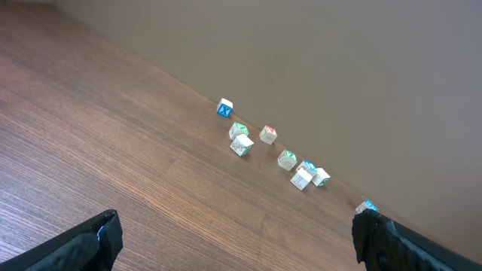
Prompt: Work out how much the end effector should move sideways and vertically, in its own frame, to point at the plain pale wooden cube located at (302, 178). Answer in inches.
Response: It's 4.9in to the right and 8.9in down.

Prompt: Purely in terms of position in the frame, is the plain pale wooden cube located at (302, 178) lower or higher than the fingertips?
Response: The plain pale wooden cube located at (302, 178) is higher in the frame.

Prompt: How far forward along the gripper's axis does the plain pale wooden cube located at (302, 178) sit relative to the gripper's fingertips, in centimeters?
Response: Around 34.3cm forward.

